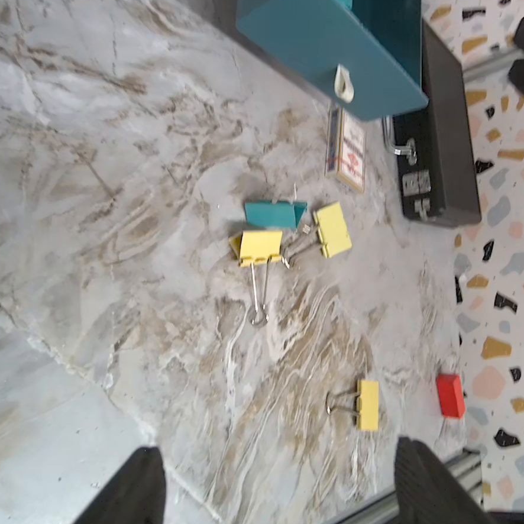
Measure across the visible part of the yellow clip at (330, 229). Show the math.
True span ~ 5.0 cm
Edge pixels: (324, 207), (338, 253)
Span in pixels = sqrt((338 - 324)**2 + (253 - 207)**2) = 48 px
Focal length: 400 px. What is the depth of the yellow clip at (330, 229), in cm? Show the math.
Depth = focal length * true span / span in pixels = 400 * 5.0 / 48 = 41.7 cm
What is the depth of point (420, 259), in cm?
65.2
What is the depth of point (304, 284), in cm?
41.2
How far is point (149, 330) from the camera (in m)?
0.276
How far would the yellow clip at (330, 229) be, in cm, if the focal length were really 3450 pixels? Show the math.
Depth = focal length * true span / span in pixels = 3450 * 5.0 / 48 = 359.4 cm
